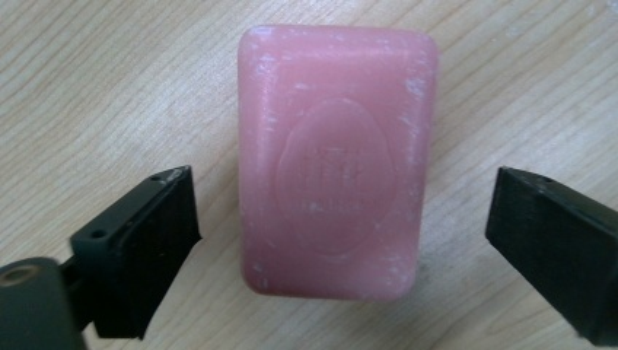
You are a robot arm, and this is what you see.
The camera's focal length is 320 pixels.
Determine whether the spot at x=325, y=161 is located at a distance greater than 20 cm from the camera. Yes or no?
No
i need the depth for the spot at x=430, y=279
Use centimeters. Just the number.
12.3
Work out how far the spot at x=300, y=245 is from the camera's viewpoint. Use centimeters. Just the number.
8.7
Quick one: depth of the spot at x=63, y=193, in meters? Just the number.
0.114
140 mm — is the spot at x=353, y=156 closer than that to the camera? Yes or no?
Yes
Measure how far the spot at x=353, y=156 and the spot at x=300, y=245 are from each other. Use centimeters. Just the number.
2.8
